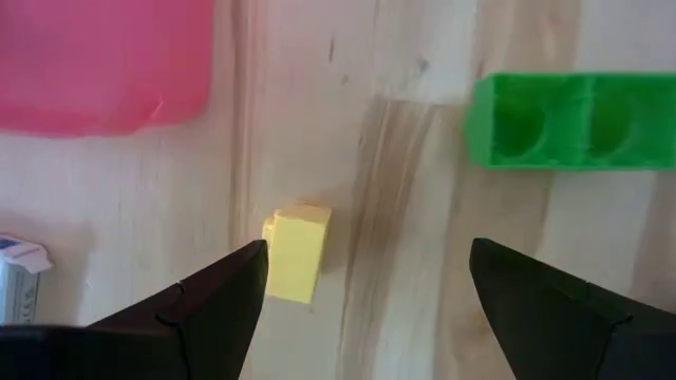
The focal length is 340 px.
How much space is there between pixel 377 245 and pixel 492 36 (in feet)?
0.338

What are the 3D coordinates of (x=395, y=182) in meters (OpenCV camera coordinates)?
(0.024, -0.005, 0.154)

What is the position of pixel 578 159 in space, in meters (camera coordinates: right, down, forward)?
(0.079, -0.011, 0.113)

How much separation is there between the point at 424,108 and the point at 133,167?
0.442ft

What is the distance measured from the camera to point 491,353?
0.164m

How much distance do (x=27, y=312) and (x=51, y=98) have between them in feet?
0.340

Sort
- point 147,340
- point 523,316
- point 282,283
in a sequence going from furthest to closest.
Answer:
1. point 282,283
2. point 523,316
3. point 147,340

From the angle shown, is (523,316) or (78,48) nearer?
(523,316)

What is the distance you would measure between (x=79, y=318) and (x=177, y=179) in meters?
0.089

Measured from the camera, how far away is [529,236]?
6.08 inches

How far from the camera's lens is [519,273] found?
0.082m

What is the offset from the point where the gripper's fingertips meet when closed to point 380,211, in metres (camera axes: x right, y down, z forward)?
(0.008, -0.011, 0.046)

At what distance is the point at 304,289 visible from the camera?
130mm

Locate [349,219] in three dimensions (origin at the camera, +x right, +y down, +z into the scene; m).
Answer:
(0.004, 0.012, 0.157)

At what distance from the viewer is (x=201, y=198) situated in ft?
0.519

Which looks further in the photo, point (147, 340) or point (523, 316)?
point (523, 316)

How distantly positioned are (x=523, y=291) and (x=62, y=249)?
0.198m

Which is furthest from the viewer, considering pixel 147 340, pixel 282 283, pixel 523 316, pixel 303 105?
pixel 303 105

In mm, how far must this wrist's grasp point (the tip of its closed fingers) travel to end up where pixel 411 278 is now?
59

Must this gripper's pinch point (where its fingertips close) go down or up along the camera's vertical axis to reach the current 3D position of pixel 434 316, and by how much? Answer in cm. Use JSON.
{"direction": "down", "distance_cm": 3.9}

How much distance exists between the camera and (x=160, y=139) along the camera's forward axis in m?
0.155

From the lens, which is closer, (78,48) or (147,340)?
(147,340)

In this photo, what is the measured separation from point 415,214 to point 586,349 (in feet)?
0.312

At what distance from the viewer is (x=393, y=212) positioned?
15.6 centimetres

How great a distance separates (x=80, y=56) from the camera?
5.90 inches

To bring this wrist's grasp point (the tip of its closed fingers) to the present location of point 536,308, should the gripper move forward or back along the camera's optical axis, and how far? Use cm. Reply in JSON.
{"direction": "back", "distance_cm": 3.3}

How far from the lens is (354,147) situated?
0.499 ft
